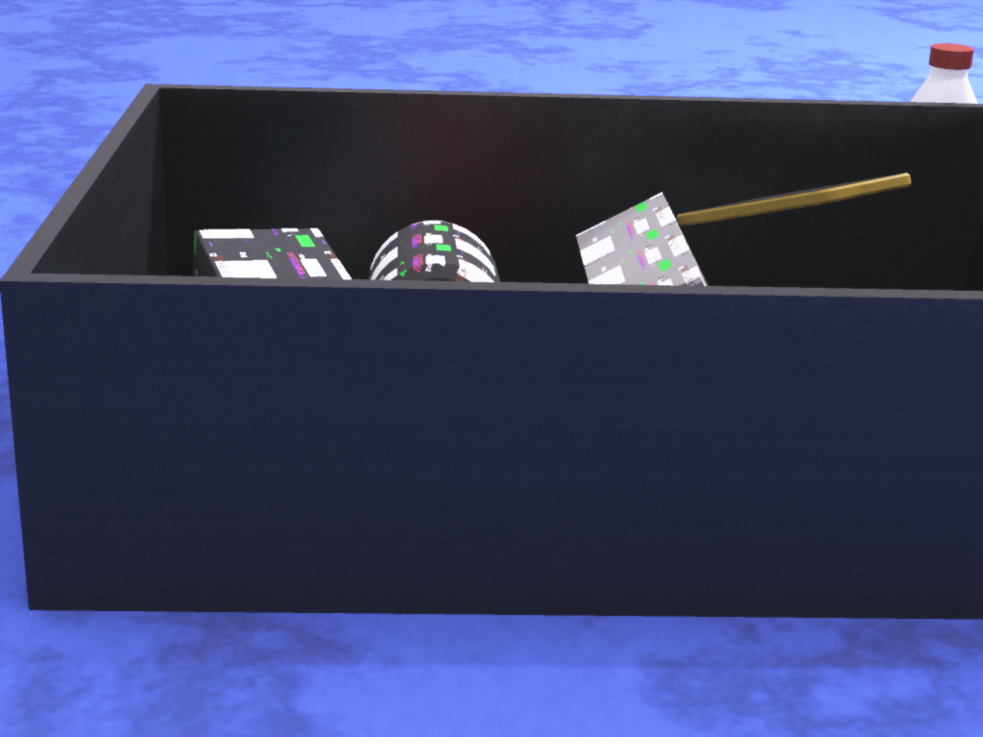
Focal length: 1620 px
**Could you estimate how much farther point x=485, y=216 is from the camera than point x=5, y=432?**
15.0 cm, approximately.

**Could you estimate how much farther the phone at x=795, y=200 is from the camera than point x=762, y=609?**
14.9 cm, approximately.

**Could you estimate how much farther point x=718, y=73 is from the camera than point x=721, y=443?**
122.8 cm, approximately.

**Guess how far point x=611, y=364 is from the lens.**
Point x=611, y=364 sits about 74.7 cm away.

